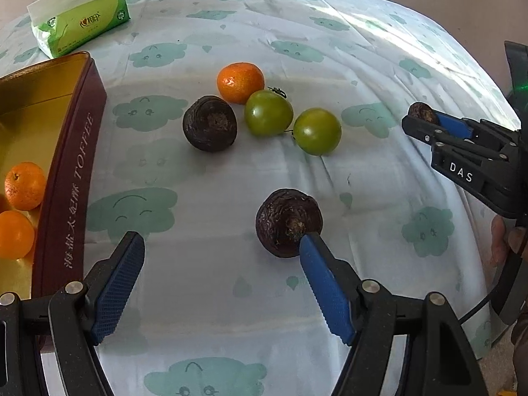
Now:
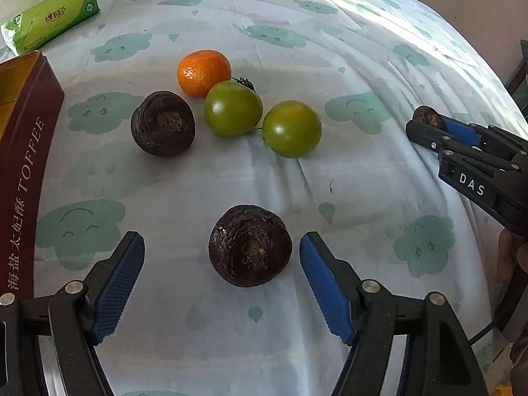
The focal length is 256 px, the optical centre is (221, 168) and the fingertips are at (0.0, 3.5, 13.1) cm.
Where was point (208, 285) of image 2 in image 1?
[253, 258]
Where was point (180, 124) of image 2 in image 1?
[226, 124]
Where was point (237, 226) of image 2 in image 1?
[282, 204]
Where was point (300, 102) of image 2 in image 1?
[323, 109]
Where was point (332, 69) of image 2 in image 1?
[346, 82]
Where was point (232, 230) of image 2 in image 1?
[278, 207]
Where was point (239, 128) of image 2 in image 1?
[275, 129]
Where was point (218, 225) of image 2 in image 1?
[265, 204]
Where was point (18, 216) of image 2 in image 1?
[74, 200]
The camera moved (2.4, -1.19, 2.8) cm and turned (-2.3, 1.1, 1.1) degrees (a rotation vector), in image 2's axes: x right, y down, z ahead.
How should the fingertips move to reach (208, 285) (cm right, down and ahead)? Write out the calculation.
Same point in image 1: (253, 258)
Lens distortion: too large to triangulate
Estimated depth ≈ 12.3 cm
Right of the camera ≈ -0.7 cm
Down from the camera ≈ 6.1 cm
Offset = (right, down, depth) − fingertips = (-0.7, 6.1, 12.3) − (0.0, 3.5, 13.1) = (-0.7, 2.6, -0.8) cm
Is that point where the fingertips would close? no
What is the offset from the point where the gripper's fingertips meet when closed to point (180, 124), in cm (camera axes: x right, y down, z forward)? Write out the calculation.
Same point in image 1: (226, 124)
Lens distortion: small
With the camera's turn undone = (226, 124) rotated by (2.3, -1.1, -1.1) degrees = (220, 113)
Disparity in x = 220 − 180 = 40 px
Pixels from centre = 220 − 221 = -1 px
Depth = (focal length × move right − pixels from centre × move ahead) ÷ disparity = (256 × 2.4 − (-1) × 2.8) ÷ 40 = (614.4 − (-2.8)) ÷ 40 = 617.2 ÷ 40 = 15.4 cm
Right of the camera = (x − centre x) × depth ÷ focal length = (180 − 221) × 15.4 ÷ 256 = -2.5 cm
Down from the camera = (y − centre y) × depth ÷ focal length = (124 − 168) × 15.4 ÷ 256 = -2.6 cm
Offset = (right, down, depth) − fingertips = (-2.5, -2.6, 15.4) − (0.0, 3.5, 13.1) = (-2.5, -6.1, 2.3) cm
Is that point where the fingertips would close? no
